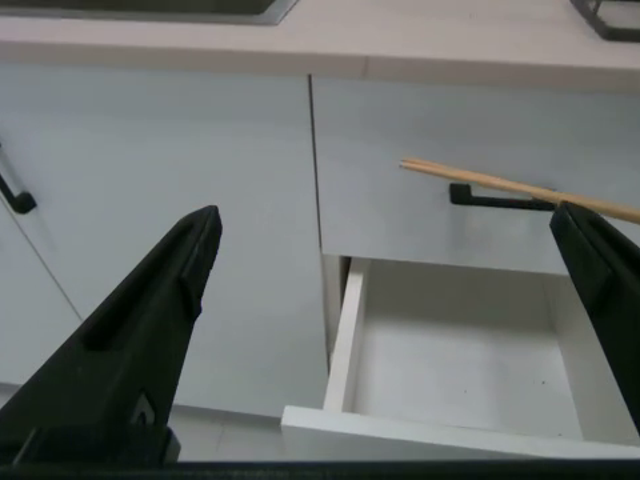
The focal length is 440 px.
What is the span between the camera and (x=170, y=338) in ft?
0.325

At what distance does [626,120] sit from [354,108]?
0.232 metres

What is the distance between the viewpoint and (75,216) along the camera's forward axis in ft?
1.777

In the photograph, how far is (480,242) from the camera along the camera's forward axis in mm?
456

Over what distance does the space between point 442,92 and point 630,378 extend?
313 millimetres

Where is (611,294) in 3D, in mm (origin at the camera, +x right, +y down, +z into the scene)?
(69, 13, 97)

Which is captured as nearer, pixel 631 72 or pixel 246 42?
pixel 631 72

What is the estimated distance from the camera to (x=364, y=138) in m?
0.402

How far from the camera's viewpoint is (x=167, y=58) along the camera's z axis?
37.4 centimetres

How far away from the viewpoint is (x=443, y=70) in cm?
33.6

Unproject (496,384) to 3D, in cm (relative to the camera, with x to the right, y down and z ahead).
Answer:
(23.5, 19.3, 55.6)

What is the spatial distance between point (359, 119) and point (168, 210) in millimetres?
244

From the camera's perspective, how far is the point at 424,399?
550 mm

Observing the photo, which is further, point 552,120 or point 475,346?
point 475,346

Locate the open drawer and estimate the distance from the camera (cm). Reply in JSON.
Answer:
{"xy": [346, 350], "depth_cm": 45.8}

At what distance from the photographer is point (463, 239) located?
1.505 feet

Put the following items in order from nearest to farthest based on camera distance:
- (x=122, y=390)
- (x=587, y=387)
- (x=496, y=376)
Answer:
(x=122, y=390) → (x=587, y=387) → (x=496, y=376)

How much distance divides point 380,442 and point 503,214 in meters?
0.248
